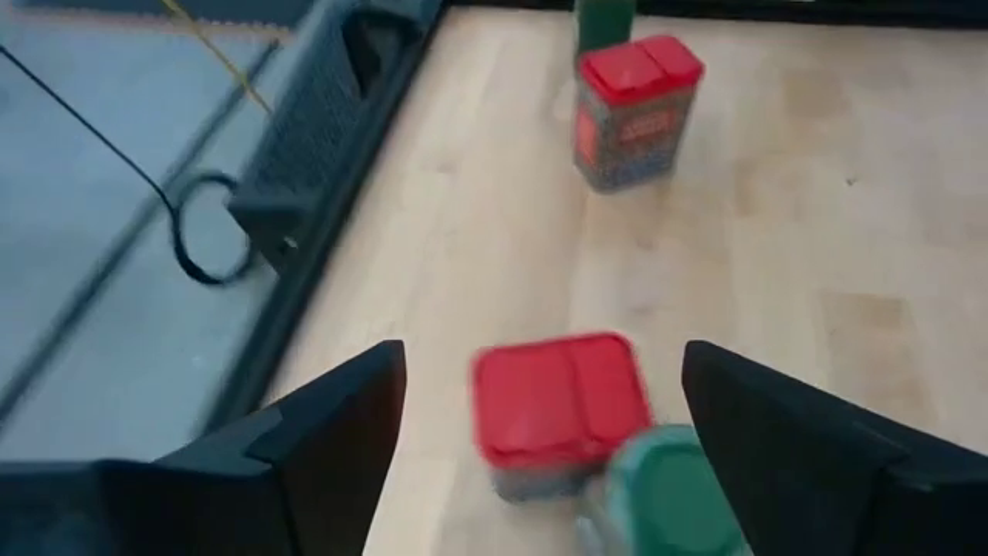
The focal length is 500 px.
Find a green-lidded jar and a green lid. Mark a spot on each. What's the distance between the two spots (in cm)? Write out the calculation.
Green-lidded jar: at (595, 28), depth ≈ 37.7 cm
Green lid: at (667, 502), depth ≈ 14.1 cm
Difference in the image plane ≈ 25.6 cm
Depth difference = 37.7 - 14.1 = 23.6 cm
Distance = sqrt(difference in the image plane^2 + depth difference^2) = sqrt(25.6^2 + 23.6^2) = 34.8 cm
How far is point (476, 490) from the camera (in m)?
0.246
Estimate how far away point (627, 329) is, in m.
0.289
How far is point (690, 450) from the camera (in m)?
0.148
